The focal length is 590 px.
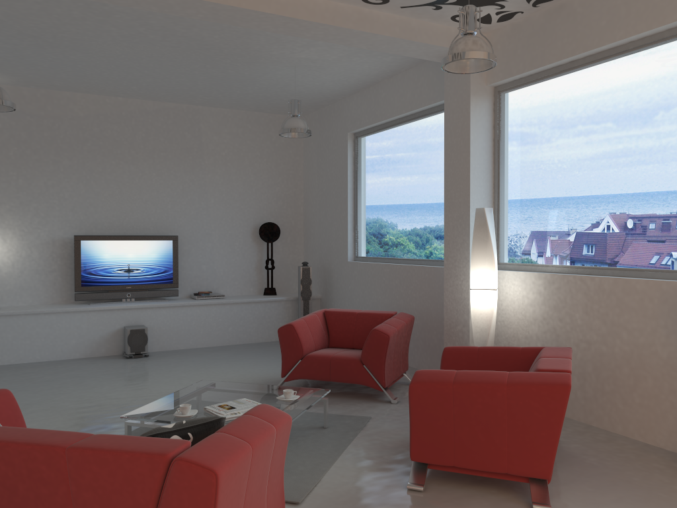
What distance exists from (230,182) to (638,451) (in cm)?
662

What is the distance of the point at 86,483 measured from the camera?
7.02 feet

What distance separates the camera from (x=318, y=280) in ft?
29.8

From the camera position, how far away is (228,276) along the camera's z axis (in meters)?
8.98

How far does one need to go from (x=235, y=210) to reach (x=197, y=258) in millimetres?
931

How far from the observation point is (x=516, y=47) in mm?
5380

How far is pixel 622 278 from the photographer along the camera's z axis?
445cm

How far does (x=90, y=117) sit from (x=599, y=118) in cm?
645

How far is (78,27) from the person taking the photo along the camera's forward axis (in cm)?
552

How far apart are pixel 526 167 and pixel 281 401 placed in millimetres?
3096

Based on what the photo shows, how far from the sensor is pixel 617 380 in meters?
4.50

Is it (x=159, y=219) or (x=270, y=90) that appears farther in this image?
(x=159, y=219)

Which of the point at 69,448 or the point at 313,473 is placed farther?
the point at 313,473

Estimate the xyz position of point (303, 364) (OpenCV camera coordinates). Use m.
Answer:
(-0.34, 1.06, 5.65)

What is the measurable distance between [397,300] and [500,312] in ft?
5.80

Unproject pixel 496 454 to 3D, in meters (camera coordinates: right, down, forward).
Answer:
(0.91, 1.16, 3.40)

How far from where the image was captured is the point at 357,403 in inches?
211

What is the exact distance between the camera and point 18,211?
7647 mm

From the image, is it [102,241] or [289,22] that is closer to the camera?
[289,22]

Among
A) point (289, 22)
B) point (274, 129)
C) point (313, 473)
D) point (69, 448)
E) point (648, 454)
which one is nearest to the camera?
point (69, 448)

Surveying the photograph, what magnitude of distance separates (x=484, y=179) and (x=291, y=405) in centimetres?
297

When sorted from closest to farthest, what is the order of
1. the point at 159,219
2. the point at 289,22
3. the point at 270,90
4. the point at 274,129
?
the point at 289,22 < the point at 270,90 < the point at 159,219 < the point at 274,129

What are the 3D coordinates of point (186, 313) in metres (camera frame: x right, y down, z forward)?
(-2.10, 0.83, 8.10)
